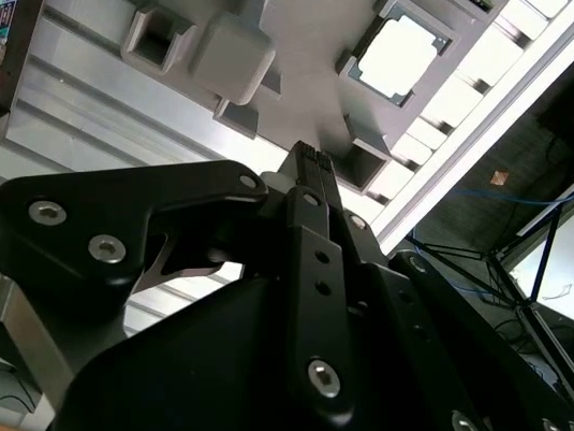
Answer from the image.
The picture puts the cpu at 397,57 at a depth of 289 millimeters.
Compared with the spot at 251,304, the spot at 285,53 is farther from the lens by 218 millimeters.
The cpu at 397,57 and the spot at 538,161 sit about 1249 millimeters from each other.
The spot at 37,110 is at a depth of 324 millimeters.
